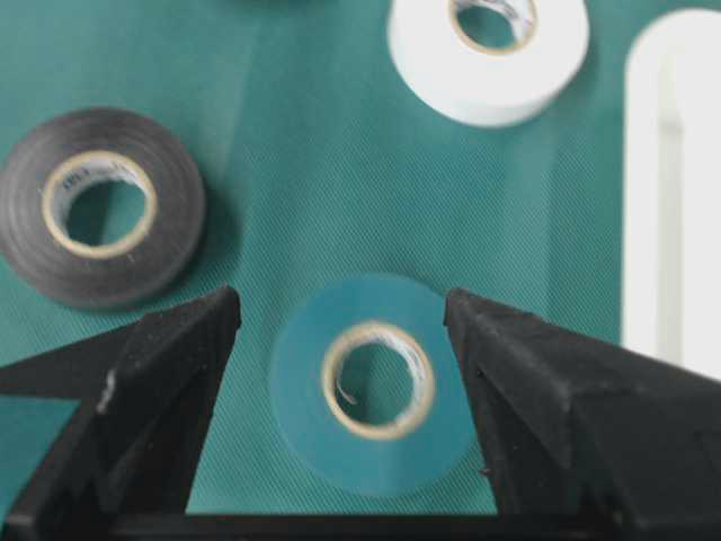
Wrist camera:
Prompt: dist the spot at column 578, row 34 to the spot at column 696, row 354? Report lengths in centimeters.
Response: 13.2 cm

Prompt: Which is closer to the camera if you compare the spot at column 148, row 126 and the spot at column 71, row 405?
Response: The spot at column 71, row 405

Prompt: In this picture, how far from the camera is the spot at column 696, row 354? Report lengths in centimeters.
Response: 27.7 cm

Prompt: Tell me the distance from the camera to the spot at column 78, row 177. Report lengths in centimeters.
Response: 26.1 cm

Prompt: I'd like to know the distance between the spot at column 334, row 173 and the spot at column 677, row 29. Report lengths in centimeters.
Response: 13.5 cm

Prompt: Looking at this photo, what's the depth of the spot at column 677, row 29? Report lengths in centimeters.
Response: 26.4 cm

